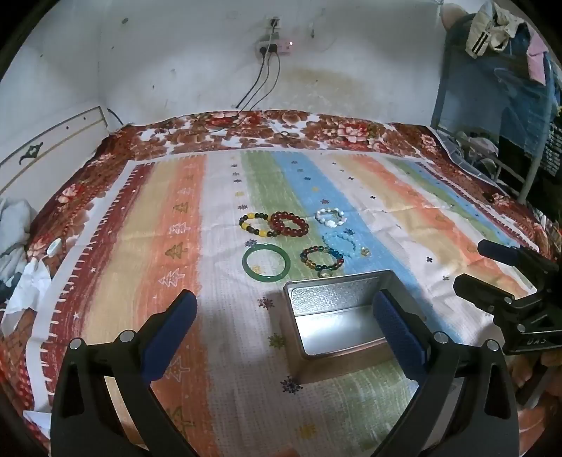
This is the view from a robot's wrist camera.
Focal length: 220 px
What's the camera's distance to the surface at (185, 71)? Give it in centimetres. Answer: Approx. 79.0cm.
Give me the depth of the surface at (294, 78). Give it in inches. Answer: Approx. 36.6in.
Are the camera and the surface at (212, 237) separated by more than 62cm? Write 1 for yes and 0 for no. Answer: 0
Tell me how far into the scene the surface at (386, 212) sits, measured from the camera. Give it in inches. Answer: Approx. 19.3in.
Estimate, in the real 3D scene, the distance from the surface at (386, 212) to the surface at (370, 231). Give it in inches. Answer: Approx. 4.4in.
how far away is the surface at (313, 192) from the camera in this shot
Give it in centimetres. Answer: Approx. 52.8cm.
